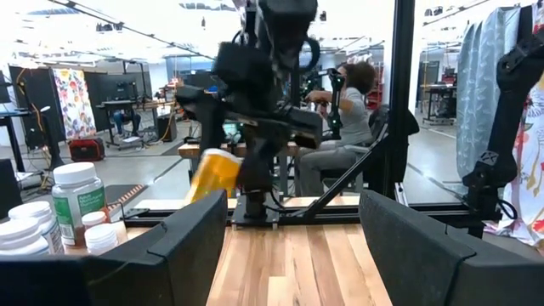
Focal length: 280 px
- How far does the camera sit from the surface at (42, 128)? Report lengths in centimetres.
- That's 366 cm.
- What's the distance from my viewpoint to the surface at (167, 81)? Report lengths in centimetres.
- It's about 536 cm away.
- Tell which is farther away: the surface at (77, 186) or the surface at (170, 140).
- Probably the surface at (170, 140).
- Let me check the distance from the surface at (77, 186) to the surface at (170, 140). Report lengths in centimetres.
- Best guess: 579 cm.
- What's the range from the camera to the surface at (23, 30)? Report lengths in centimetres.
- Roughly 458 cm.
- Report the depth difference of the surface at (144, 144) with respect to the surface at (91, 150). Report lengths in centimetres.
- It's 90 cm farther away.
